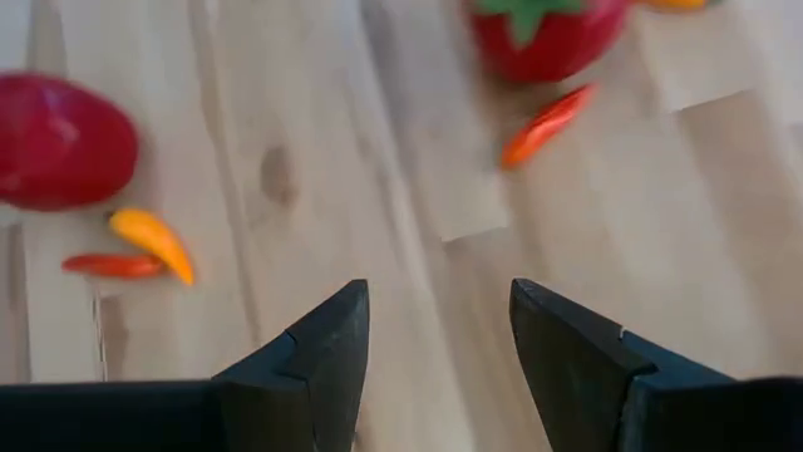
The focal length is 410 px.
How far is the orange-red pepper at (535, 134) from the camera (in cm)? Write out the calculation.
Physical size: about 5.6 cm
Edge pixels: (502, 164), (590, 85)
Size in pixels = sqrt((590 - 502)^2 + (164 - 85)^2) = 118 px
Distance from the camera = focal length * physical size / size in pixels = 410 * 5.6 / 118 = 19.5 cm
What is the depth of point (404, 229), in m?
0.20
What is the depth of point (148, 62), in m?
0.23
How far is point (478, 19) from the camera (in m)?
0.16
